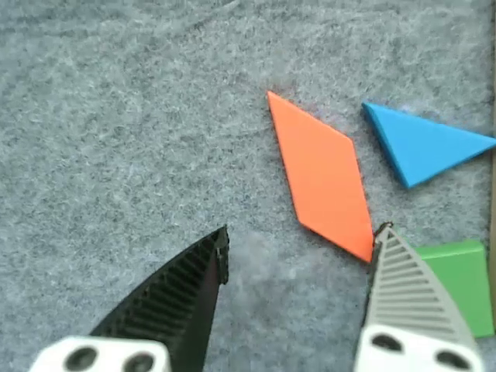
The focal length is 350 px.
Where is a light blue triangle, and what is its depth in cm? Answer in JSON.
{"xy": [422, 142], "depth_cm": 12.0}
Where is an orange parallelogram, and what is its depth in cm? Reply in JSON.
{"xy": [322, 174], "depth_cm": 12.5}
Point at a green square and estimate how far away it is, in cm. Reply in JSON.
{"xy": [457, 271], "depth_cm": 12.4}
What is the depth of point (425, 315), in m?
0.08
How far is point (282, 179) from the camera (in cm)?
13.6
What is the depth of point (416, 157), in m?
0.12
